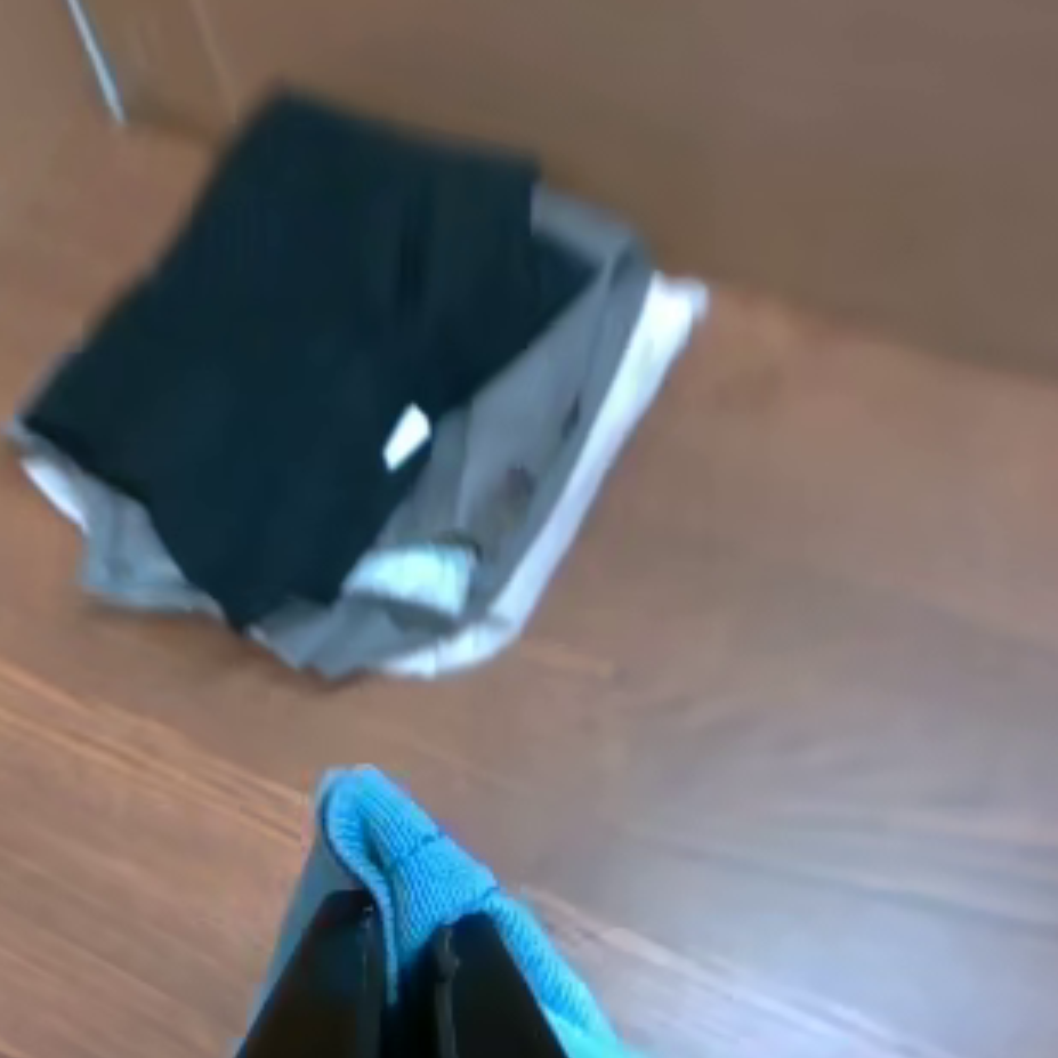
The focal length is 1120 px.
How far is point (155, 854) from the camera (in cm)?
55.3
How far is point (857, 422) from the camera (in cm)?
62.7
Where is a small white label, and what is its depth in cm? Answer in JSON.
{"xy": [416, 426], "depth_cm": 50.6}
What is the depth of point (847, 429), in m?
0.626
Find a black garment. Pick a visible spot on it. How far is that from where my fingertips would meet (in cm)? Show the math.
Where the fingertips would meet: pixel (402, 955), depth ≈ 9.5 cm
Black garment: pixel (354, 285), depth ≈ 52.2 cm
Ahead = object depth − fingertip depth = 52.2 − 9.5 = 42.7 cm
Right of the fingertips ≈ -2.7 cm
Down from the fingertips ≈ -16.3 cm
Straight-line distance = √(ahead² + right² + down²) = √(42.7² + (-2.7)² + (-16.3)²) = 45.8 cm
